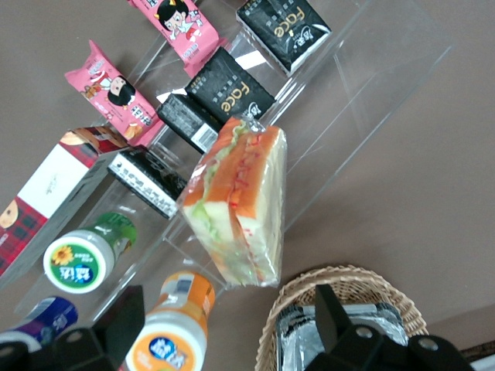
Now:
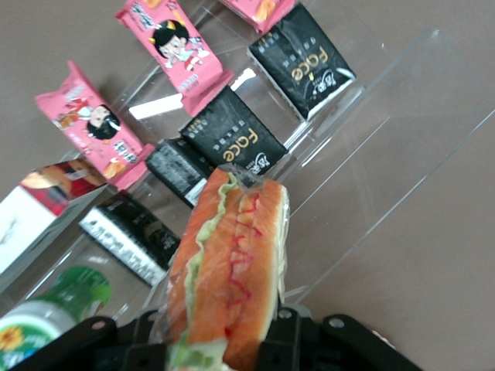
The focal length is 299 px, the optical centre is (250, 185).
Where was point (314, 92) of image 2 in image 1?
[294, 46]
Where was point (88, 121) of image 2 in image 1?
[109, 91]
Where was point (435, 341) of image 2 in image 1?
[431, 280]
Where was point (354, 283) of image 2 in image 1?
[352, 229]
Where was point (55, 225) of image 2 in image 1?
[88, 178]
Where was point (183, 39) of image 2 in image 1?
[183, 13]
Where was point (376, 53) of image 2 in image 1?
[360, 14]
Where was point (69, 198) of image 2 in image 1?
[98, 152]
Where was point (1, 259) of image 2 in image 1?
[49, 205]
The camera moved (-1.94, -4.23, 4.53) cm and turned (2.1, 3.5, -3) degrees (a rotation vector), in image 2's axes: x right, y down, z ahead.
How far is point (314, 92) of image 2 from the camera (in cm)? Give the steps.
In image 1: (294, 46)
Lens distortion: small
Corrected for the turn = (294, 46) rotated by (-2.1, -3.5, 3) degrees = (282, 62)
Parallax in x = 282 - 314 = -32 px
Pixels from centre = 282 - 250 = 32 px
Depth = (focal length * move right - pixels from centre * move ahead) / parallax = (299 * (-1.94) - 32 * 4.53) / (-32) = (-580.06 - 144.96) / (-32) = -725.02 / (-32) = 22.7 cm
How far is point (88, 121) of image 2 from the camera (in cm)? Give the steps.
In image 1: (109, 91)
Lens distortion: small
Corrected for the turn = (109, 91) rotated by (-2.1, -3.5, 3) degrees = (93, 92)
Parallax in y = 92 - 121 = -29 px
Pixels from centre = 92 - 185 = -93 px
Depth = (focal length * move down - pixels from centre * move ahead) / parallax = (299 * (-4.23) - (-93) * 4.53) / (-29) = (-1264.77 - (-421.29)) / (-29) = -843.48 / (-29) = 29.1 cm
